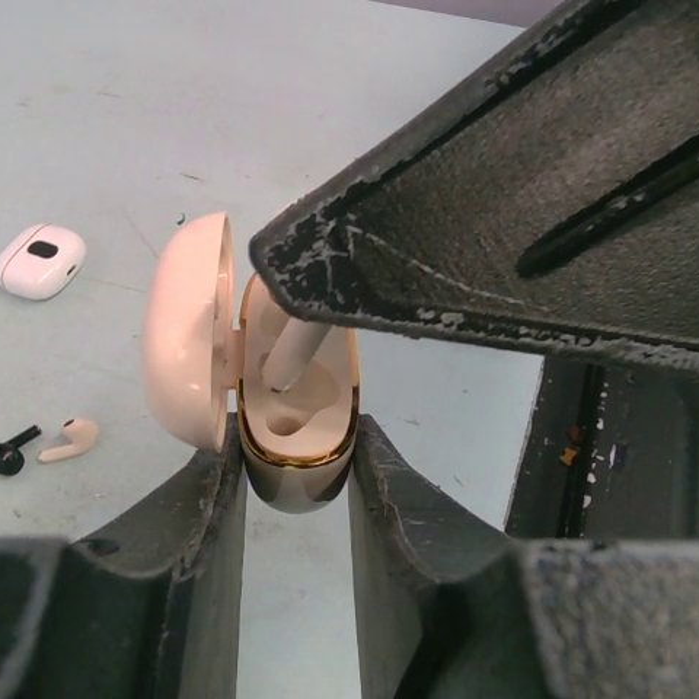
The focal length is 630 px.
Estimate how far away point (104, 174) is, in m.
0.46
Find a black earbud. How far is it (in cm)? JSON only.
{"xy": [6, 456], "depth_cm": 31.4}
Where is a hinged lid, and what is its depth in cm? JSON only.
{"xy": [185, 332], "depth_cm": 10.4}
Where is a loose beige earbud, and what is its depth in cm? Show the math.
Position in the image: (72, 434)
Opposite edges: (54, 463), (90, 421)
Size in pixels = √((90 − 54)² + (463 − 421)²) = 55 px
Physical size ≈ 2.8 cm
Depth = focal length × physical size / size in pixels = 630 × 2.8 / 55 = 32.1 cm
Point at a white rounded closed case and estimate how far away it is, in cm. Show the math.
Position in the image: (40, 261)
Opposite edges: (13, 294), (68, 230)
Size in pixels = √((68 − 13)² + (294 − 230)²) = 84 px
Physical size ≈ 5.2 cm
Depth = focal length × physical size / size in pixels = 630 × 5.2 / 84 = 39.0 cm
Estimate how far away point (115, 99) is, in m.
0.52
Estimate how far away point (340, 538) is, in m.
0.29
